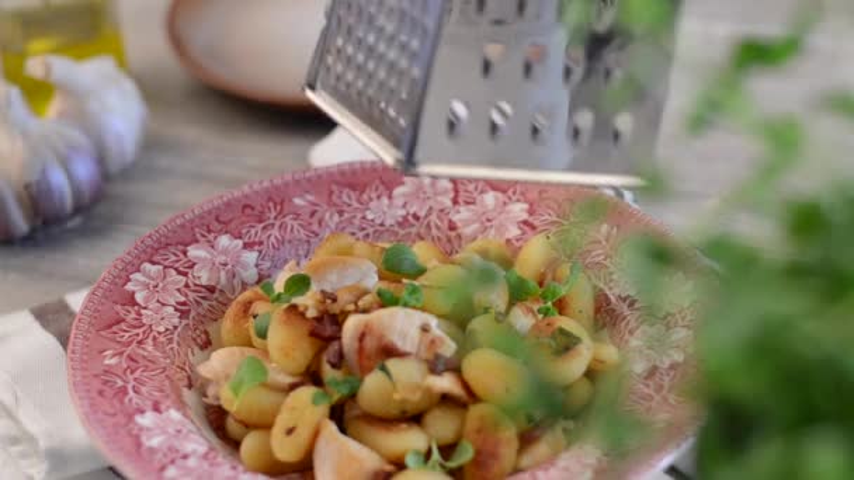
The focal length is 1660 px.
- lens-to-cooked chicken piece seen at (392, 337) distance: 61.4 cm
